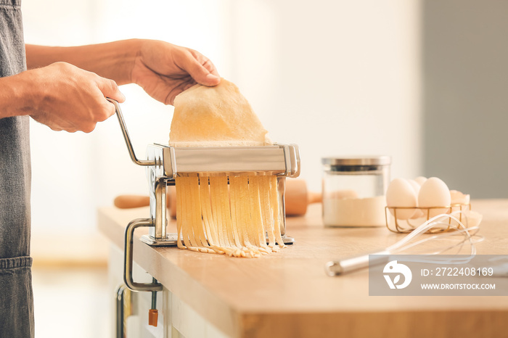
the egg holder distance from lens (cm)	142
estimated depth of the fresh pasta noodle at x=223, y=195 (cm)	120
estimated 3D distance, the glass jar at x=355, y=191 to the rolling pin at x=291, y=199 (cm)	15
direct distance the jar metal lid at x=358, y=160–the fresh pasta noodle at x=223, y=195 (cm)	32
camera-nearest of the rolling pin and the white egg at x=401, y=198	white egg
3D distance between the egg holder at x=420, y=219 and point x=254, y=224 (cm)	35
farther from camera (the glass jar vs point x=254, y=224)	glass jar
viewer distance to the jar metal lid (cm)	143
